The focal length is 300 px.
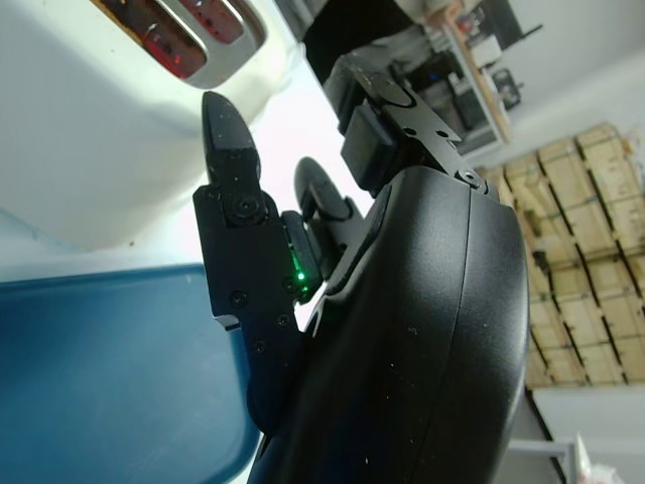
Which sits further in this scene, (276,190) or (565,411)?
(565,411)

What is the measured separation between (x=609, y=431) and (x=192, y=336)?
12.695ft

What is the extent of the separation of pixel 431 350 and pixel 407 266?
17 millimetres

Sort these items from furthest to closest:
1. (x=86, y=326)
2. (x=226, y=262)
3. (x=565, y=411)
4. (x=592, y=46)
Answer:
(x=565, y=411) > (x=592, y=46) > (x=86, y=326) > (x=226, y=262)

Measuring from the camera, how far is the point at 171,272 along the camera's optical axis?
24.4 centimetres

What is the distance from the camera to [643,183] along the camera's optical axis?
2074 mm

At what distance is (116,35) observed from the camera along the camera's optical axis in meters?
0.099

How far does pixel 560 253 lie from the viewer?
2475mm

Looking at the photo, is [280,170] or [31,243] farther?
[280,170]

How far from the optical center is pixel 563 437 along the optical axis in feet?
9.252

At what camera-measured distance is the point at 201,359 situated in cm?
24.0

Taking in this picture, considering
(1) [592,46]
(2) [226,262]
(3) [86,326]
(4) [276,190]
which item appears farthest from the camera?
(1) [592,46]

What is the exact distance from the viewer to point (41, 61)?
0.318 ft

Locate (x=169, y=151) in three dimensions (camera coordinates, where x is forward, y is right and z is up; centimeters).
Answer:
(12.7, -6.1, 3.6)

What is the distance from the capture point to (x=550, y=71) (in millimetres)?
2551

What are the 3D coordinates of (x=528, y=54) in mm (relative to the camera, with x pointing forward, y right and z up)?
(2588, 1853, 1582)

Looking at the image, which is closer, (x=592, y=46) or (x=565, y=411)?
(x=592, y=46)

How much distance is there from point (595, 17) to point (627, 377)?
2.878 metres

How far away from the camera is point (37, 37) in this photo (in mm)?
91

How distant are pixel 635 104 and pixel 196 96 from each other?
10.907ft

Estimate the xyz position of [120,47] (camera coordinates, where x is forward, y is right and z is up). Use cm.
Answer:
(9.9, -6.4, 6.3)

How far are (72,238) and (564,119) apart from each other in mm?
3360

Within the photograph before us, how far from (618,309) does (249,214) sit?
334.0cm
